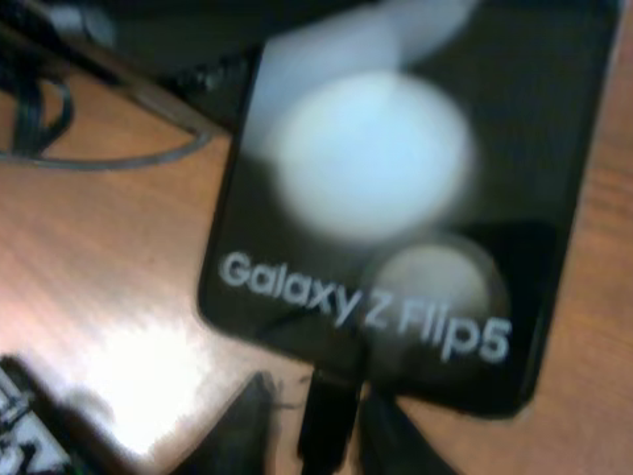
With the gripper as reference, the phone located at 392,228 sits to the right.
